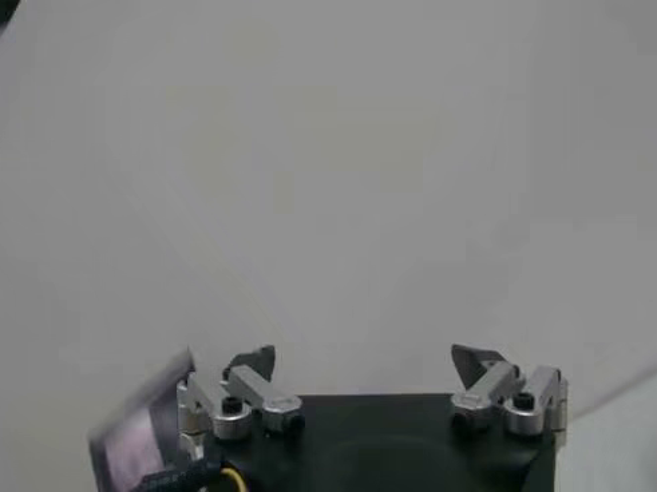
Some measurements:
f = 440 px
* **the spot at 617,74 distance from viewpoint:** 60.5 cm
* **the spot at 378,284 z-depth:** 75.4 cm
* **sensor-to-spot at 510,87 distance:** 65.9 cm
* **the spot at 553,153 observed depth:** 64.1 cm
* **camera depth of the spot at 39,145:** 103.5 cm
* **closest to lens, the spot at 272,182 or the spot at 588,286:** The spot at 588,286
